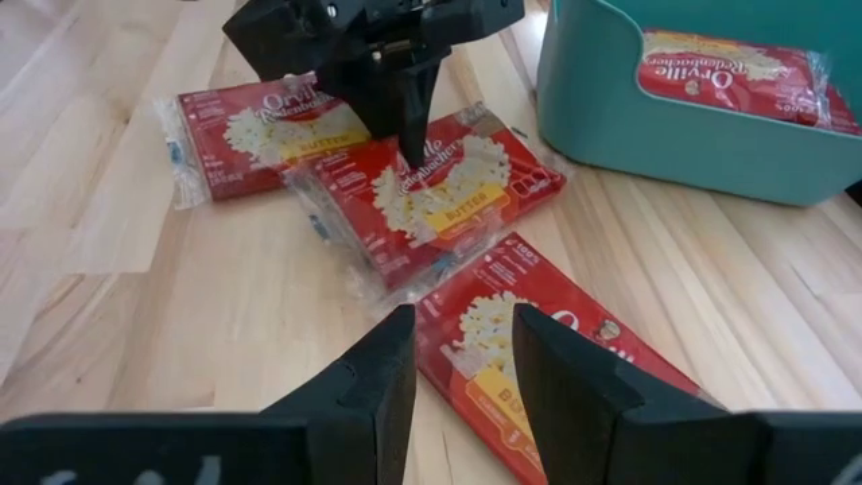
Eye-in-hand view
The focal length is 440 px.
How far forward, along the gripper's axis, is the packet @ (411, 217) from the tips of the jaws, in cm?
16.6

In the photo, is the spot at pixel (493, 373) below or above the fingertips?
below

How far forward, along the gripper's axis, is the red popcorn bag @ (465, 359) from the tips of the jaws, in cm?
9.0

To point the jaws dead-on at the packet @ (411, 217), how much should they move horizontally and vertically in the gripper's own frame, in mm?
left by 22 / down by 25

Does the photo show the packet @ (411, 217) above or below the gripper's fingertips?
above

